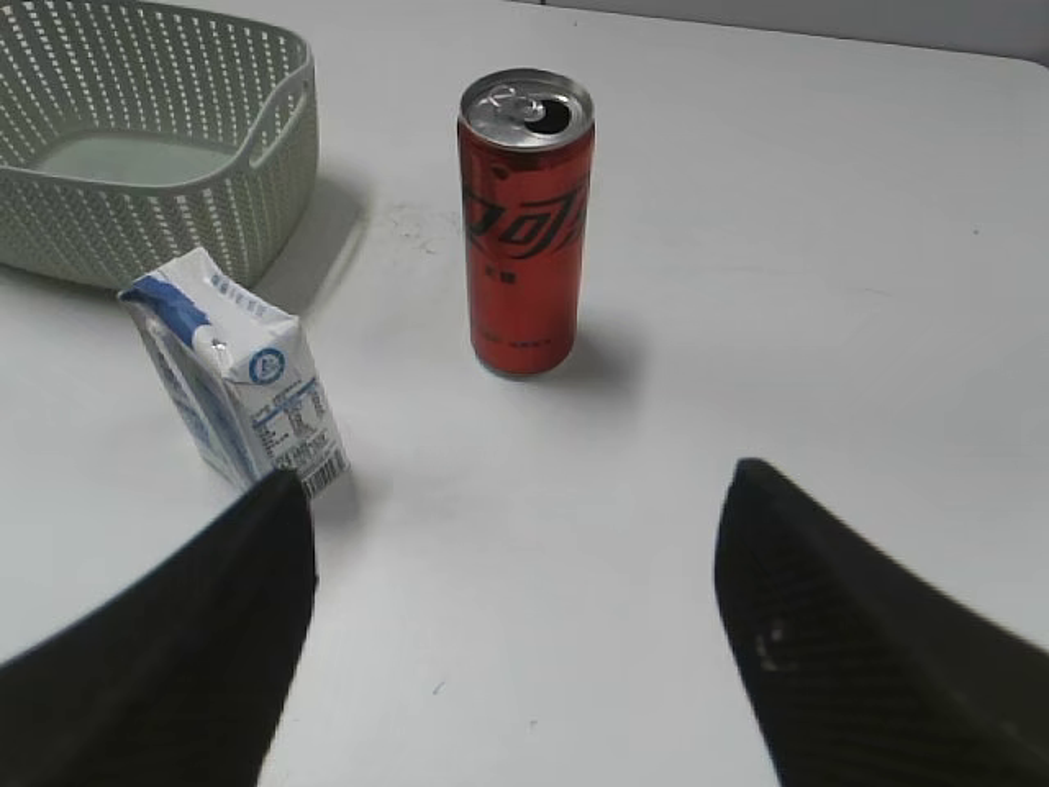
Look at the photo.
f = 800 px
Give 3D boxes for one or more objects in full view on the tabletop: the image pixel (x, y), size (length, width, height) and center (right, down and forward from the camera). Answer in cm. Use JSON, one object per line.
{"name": "red soda can", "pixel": [526, 136], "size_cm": [5.2, 5.2, 14.1], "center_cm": [-0.1, -6.7, 36.8]}

